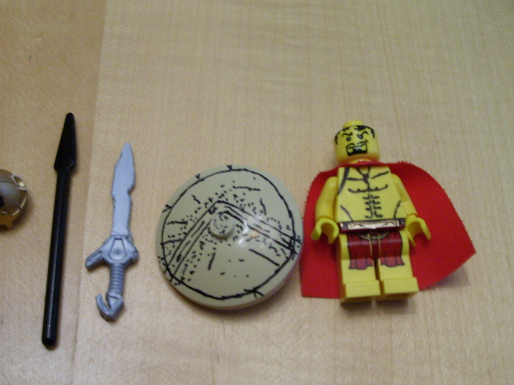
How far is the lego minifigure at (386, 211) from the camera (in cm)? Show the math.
Edge pixels: (358, 120), (358, 301)
Real span ~ 4.0 cm
Span in pixels = 301 - 120 = 181 px
Focal length ~ 660 px
Depth = focal length * real span / span in pixels = 660 * 4.0 / 181 = 14.6 cm
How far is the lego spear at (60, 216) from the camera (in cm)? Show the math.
Edge pixels: (69, 112), (51, 349)
Real span ~ 5.6 cm
Span in pixels = sqrt((69 - 51)**2 + (349 - 112)**2) = 238 px
Depth = focal length * real span / span in pixels = 660 * 5.6 / 238 = 15.5 cm
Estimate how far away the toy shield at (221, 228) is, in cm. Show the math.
Edge pixels: (156, 237), (302, 237)
Real span ~ 3.2 cm
Span in pixels = 302 - 156 = 146 px
Depth = focal length * real span / span in pixels = 660 * 3.2 / 146 = 14.5 cm
